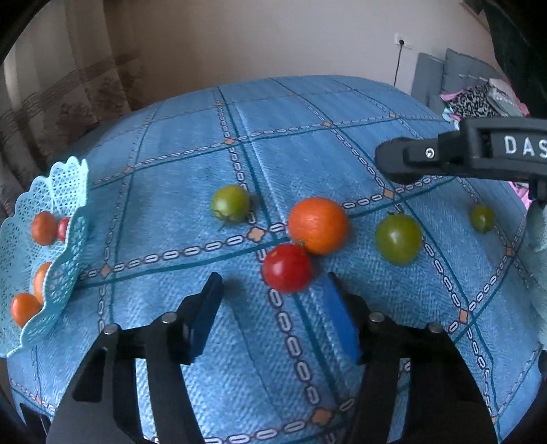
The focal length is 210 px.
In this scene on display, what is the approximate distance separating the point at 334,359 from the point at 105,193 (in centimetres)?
26.1

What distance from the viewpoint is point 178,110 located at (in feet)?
0.977

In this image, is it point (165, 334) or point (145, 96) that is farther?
point (145, 96)

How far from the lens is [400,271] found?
0.128 m

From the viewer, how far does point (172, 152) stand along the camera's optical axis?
0.707ft

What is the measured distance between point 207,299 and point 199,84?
1102 millimetres

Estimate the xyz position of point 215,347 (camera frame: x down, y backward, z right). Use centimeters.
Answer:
(7.1, -10.4, -3.2)

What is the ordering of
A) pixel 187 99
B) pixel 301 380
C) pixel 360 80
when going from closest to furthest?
1. pixel 301 380
2. pixel 187 99
3. pixel 360 80

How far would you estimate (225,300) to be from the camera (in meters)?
0.122

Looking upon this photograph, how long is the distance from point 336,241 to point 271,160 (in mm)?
116

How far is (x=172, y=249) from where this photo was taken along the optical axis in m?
0.141

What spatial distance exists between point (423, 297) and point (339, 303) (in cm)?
8.2

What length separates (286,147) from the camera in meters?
0.215

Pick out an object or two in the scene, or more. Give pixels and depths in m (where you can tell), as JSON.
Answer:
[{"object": "lacy plastic basket", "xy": [62, 253]}, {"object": "glossy red tomato", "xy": [287, 268], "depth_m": 0.112}, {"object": "woven blue cloth", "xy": [191, 164], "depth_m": 0.202}]

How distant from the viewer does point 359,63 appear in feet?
2.951

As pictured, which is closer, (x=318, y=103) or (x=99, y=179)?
(x=99, y=179)

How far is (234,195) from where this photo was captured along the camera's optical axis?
5.69 inches

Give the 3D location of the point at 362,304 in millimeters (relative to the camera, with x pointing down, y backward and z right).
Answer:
(36, -83, 40)
